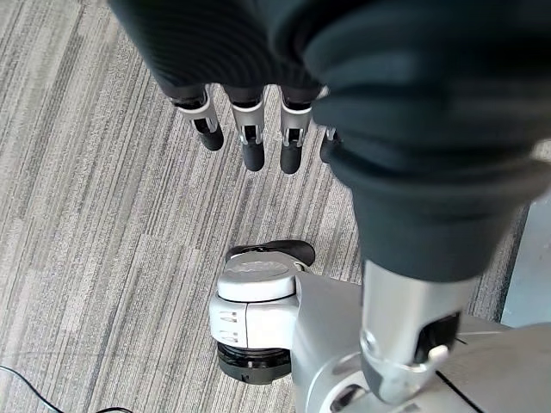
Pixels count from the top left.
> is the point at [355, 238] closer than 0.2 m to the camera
no
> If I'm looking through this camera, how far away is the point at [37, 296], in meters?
approx. 0.534 m
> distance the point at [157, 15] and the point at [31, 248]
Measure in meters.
approx. 0.680 m
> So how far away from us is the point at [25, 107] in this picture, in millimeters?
approx. 547 mm
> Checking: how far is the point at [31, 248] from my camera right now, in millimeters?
approx. 540 mm
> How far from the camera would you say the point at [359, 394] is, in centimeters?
approx. 10.5 cm
